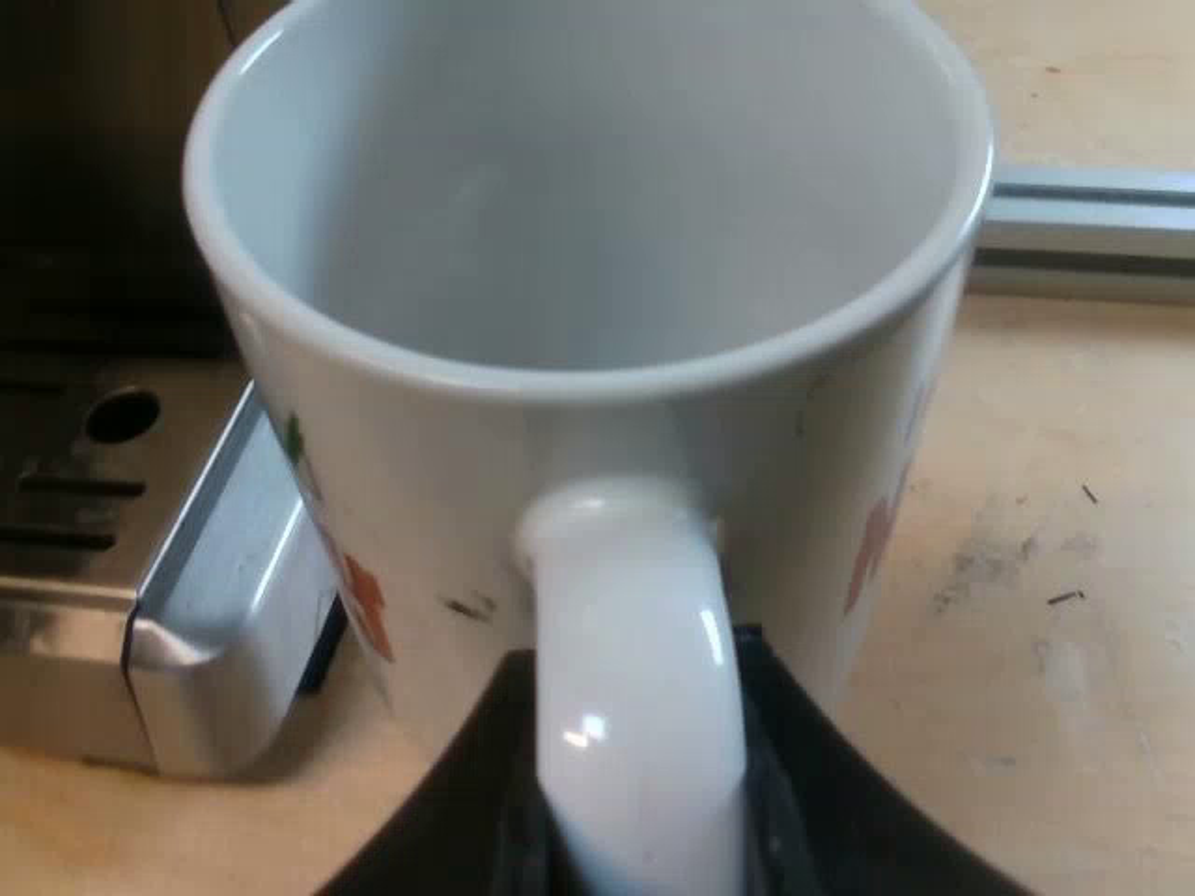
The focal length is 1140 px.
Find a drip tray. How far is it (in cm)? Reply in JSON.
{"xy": [206, 600], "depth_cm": 26.0}
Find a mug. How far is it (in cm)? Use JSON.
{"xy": [598, 357], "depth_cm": 18.6}
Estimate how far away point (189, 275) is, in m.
0.33
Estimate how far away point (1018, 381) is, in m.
0.35
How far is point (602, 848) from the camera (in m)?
0.08
